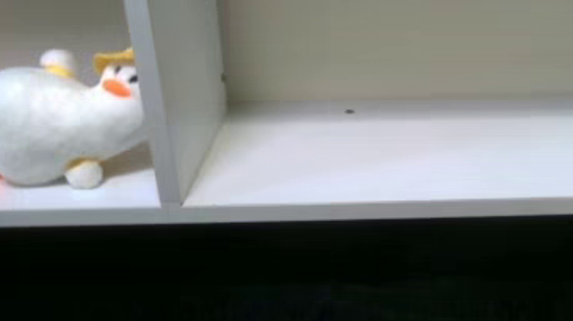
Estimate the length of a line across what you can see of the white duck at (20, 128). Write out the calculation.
Physical size ≈ 7.5 cm
Edge pixels: (19, 68), (21, 184)
Size in pixels = √((21 − 19)² + (184 − 68)²) = 116 px
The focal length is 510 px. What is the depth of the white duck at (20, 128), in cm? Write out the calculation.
Distance = focal length × physical size ÷ size in pixels = 510 × 7.5 ÷ 116 = 33.0 cm
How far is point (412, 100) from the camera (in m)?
0.478
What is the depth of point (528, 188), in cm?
32.7
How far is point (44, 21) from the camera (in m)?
0.426
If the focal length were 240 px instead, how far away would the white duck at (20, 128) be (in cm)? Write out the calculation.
Distance = focal length × physical size ÷ size in pixels = 240 × 7.5 ÷ 116 = 15.5 cm
